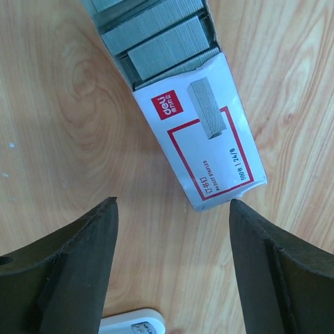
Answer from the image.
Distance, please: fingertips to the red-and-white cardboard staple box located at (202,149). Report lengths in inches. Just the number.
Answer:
1.4
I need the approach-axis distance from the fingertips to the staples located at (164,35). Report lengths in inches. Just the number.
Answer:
1.0
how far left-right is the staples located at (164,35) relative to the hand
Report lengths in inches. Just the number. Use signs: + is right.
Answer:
-0.1
